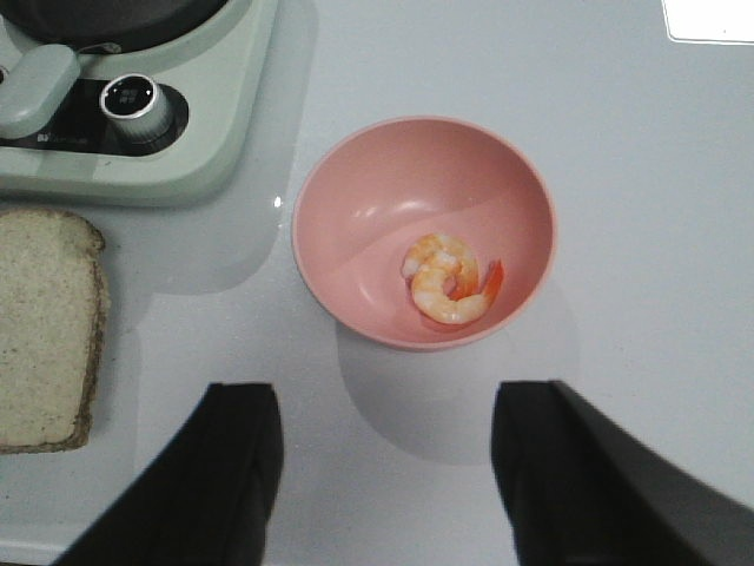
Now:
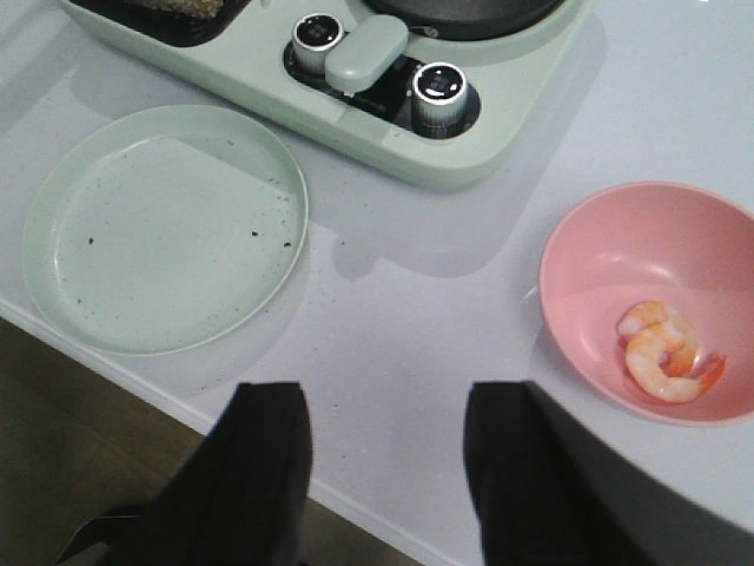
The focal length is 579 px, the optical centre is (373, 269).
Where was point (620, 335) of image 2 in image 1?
[406, 279]
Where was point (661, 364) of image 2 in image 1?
[448, 292]
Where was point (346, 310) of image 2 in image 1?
[133, 363]
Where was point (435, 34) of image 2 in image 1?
[118, 49]
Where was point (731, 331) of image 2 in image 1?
[498, 237]
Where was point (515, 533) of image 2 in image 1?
on the gripper
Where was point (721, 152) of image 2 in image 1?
[448, 75]
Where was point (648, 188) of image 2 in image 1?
[373, 131]
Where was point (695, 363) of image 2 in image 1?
[480, 277]
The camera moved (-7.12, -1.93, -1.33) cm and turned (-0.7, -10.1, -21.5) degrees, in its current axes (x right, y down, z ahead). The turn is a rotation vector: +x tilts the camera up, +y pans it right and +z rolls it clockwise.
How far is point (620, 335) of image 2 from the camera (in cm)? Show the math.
Match in image 1: (406, 279)
Lens distortion: small
Corrected for the turn = (406, 279) rotated by (0.7, 10.1, 21.5) degrees = (503, 303)
Parallax in x = 503 - 620 = -117 px
Pixels from centre = 503 - 373 = 130 px
Depth = (focal length · move right - pixels from centre · move ahead) / parallax = (579 · (-7.12) - 130 · (-1.33)) / (-117) = (-4122.48 - (-172.9)) / (-117) = -3949.58 / (-117) = 33.8 cm
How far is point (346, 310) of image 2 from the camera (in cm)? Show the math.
Match in image 1: (133, 363)
Lens distortion: small
Corrected for the turn = (133, 363) rotated by (0.7, 10.1, 21.5) degrees = (229, 280)
Parallax in x = 229 - 346 = -117 px
Pixels from centre = 229 - 373 = -144 px
Depth = (focal length · move right - pixels from centre · move ahead) / parallax = (579 · (-7.12) - (-144) · (-1.33)) / (-117) = (-4122.48 - 191.52) / (-117) = -4314 / (-117) = 36.9 cm
